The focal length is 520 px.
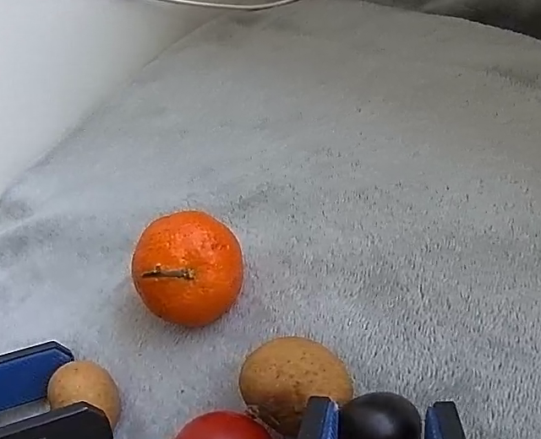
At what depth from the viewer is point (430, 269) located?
15.3 centimetres

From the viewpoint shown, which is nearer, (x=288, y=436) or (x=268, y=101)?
(x=288, y=436)

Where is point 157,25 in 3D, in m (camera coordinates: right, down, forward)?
(-0.077, -0.127, 0.321)

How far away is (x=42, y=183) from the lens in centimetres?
27.3

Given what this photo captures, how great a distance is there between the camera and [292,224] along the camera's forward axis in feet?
0.608

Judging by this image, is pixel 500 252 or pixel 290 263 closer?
pixel 500 252

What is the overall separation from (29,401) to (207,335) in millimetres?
71

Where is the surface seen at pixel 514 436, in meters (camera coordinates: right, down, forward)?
(0.060, 0.054, 0.111)

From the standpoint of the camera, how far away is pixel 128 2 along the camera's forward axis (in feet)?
0.992

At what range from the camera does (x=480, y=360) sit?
0.421ft

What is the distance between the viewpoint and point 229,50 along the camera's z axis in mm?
296

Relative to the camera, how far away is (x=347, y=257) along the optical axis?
167 mm

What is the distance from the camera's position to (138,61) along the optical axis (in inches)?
12.73

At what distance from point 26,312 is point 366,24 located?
8.67 inches

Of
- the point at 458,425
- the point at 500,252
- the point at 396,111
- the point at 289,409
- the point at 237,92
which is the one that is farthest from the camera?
the point at 237,92

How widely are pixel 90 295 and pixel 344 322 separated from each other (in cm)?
10.6

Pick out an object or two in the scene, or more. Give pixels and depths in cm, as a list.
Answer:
- dark round plum (380, 437): 11.2 cm

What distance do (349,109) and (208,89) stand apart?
0.292ft
